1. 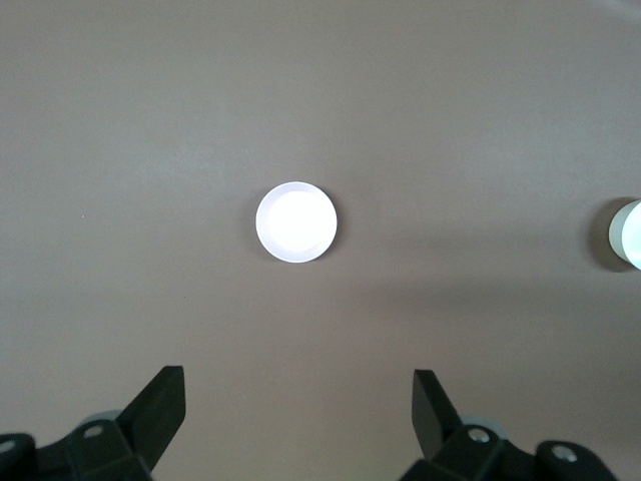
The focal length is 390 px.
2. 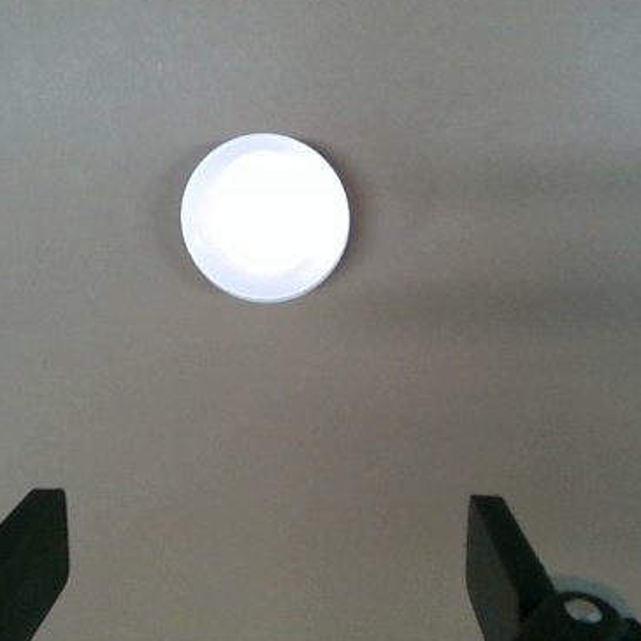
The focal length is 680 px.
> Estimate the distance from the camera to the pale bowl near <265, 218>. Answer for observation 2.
518 millimeters
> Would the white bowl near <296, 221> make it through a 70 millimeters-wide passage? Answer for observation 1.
no
